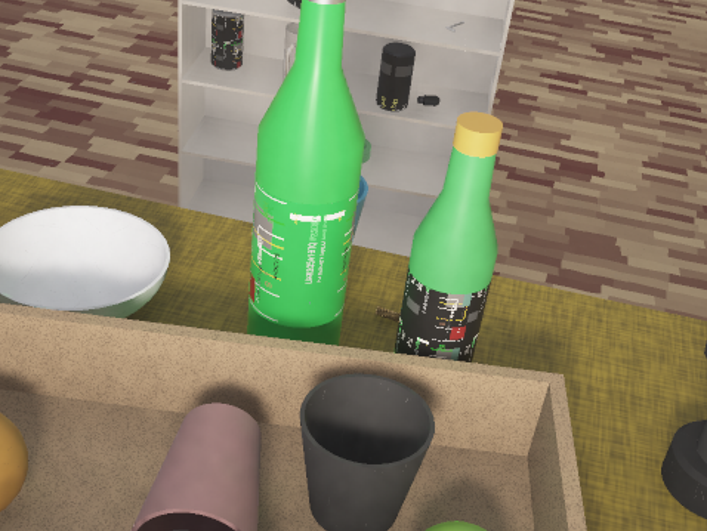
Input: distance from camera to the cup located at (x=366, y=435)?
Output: About 684mm
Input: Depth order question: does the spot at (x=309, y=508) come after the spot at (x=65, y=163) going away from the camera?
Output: No
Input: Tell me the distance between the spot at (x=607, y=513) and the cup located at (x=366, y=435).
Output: About 180mm
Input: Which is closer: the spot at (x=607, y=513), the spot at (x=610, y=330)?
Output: The spot at (x=607, y=513)
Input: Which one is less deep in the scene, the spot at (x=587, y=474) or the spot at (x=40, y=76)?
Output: The spot at (x=587, y=474)
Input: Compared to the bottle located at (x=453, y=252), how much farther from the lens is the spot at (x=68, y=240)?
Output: About 185mm
